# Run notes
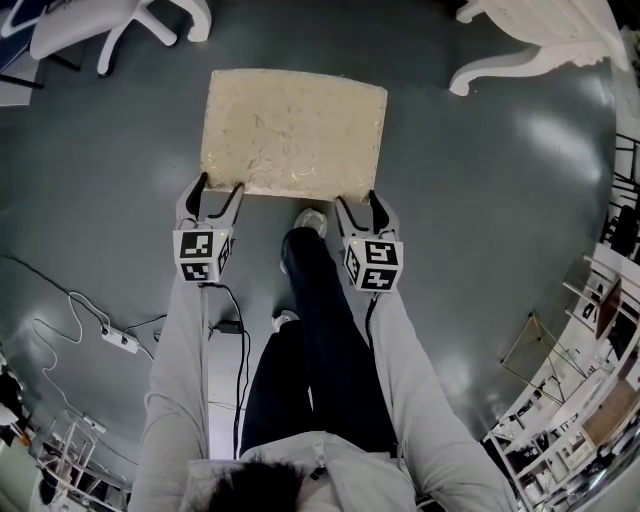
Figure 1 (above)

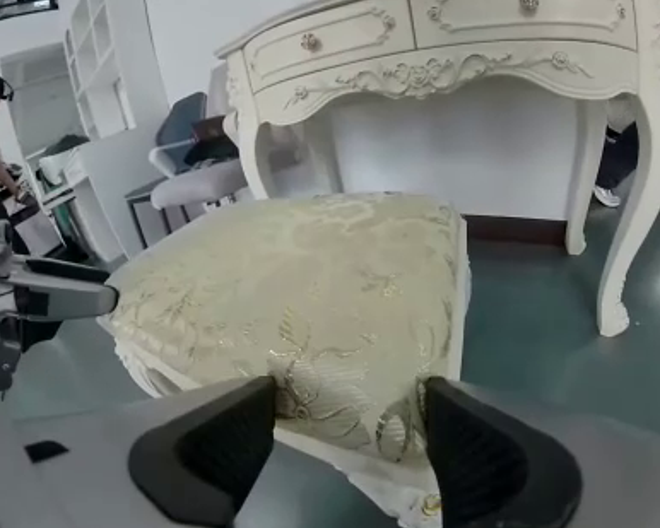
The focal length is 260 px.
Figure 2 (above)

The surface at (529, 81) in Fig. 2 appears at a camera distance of 30.4 cm.
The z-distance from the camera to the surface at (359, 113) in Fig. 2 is 86.6 cm.
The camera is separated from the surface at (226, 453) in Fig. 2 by 6.6 cm.
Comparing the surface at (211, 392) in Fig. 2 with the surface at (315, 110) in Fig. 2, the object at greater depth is the surface at (315, 110) in Fig. 2.
